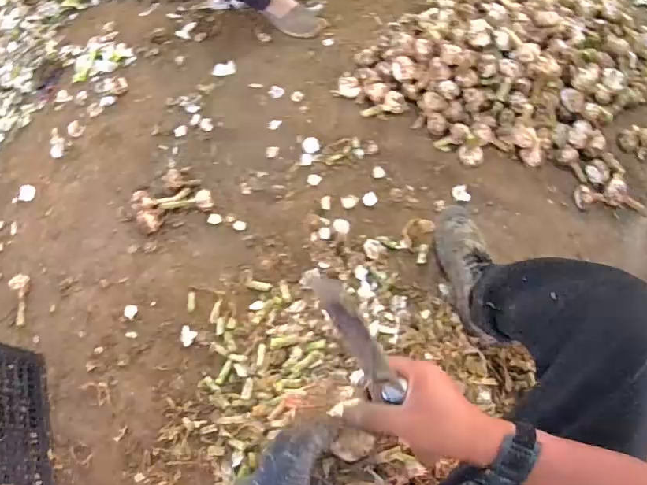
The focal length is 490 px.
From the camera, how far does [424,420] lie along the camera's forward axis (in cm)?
38.8

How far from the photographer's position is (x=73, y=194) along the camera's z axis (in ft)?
3.48

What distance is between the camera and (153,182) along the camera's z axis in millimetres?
1039

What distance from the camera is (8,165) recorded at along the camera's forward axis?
112.3 cm

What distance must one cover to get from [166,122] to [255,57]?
10.59 inches

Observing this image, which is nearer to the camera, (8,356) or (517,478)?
(517,478)

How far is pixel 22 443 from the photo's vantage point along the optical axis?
747mm

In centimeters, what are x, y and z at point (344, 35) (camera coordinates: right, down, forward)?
(6.1, -50.8, 111.0)

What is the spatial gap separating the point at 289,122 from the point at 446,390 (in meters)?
0.77

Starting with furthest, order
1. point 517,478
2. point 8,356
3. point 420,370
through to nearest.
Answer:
point 8,356, point 420,370, point 517,478

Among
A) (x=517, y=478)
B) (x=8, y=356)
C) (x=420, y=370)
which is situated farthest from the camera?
(x=8, y=356)

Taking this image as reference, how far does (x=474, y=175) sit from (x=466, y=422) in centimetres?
68.0

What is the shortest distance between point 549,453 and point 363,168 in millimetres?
732

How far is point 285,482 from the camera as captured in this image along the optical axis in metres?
0.36

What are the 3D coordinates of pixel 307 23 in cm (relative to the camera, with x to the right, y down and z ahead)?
(-2.7, -54.3, 110.8)

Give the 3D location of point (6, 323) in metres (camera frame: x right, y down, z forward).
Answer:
(-0.755, 0.176, 0.968)

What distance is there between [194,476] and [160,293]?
1.212ft

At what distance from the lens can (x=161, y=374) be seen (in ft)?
2.78

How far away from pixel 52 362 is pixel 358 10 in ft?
3.55

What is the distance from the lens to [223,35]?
1166 mm

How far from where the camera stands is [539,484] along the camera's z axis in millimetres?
342
